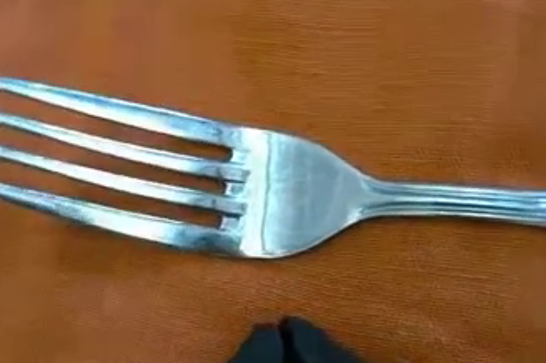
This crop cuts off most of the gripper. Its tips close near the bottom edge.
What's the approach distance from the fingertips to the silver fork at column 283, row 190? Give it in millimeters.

Close to 5 millimeters.

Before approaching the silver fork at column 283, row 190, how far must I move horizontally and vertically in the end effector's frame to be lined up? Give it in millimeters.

It's 2 millimeters right and 33 millimeters up.

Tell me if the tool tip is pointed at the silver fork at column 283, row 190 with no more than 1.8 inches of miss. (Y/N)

Y

